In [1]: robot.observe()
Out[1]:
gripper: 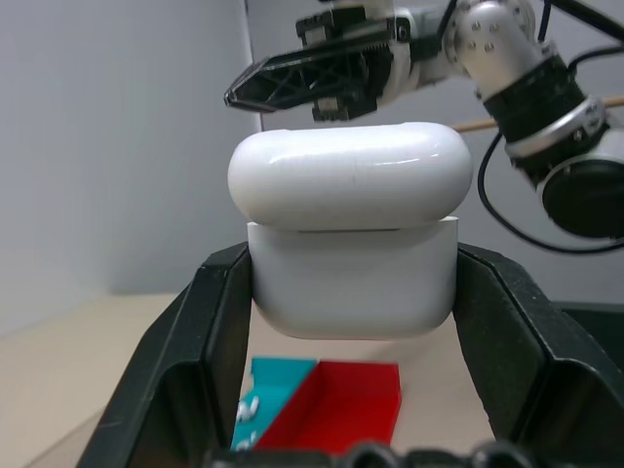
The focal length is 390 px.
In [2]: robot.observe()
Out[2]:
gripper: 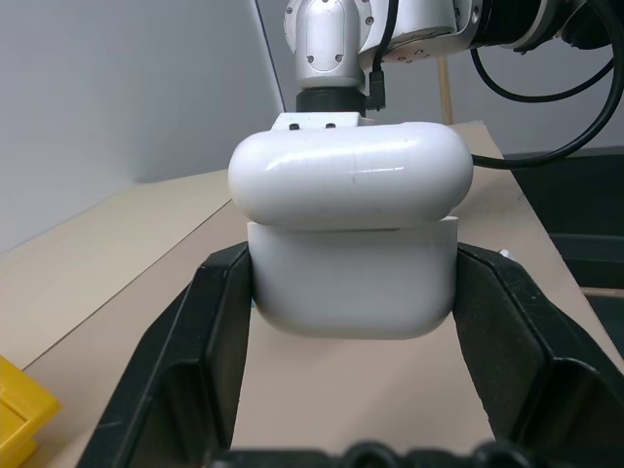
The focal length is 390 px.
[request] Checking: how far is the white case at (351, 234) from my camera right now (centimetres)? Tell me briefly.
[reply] 8.6 centimetres or so.
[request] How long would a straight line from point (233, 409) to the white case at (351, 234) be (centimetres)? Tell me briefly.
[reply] 4.3 centimetres or so.
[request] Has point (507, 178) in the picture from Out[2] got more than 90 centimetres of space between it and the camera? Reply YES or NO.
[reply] NO
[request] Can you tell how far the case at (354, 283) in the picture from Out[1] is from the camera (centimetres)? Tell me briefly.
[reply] Its depth is about 8.7 centimetres.
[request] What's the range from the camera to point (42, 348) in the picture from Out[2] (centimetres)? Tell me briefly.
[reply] Somewhere near 33.4 centimetres.
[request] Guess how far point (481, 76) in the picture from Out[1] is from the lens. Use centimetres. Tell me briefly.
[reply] Close to 27.4 centimetres.
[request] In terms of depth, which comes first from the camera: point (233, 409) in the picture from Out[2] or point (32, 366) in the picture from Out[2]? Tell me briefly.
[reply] Closer: point (233, 409) in the picture from Out[2]
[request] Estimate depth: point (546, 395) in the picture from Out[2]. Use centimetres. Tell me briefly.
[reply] Somewhere near 6.1 centimetres.
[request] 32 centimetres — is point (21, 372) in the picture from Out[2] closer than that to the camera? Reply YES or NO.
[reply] YES
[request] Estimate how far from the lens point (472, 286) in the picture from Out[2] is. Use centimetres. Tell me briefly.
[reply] 8.3 centimetres from the camera.
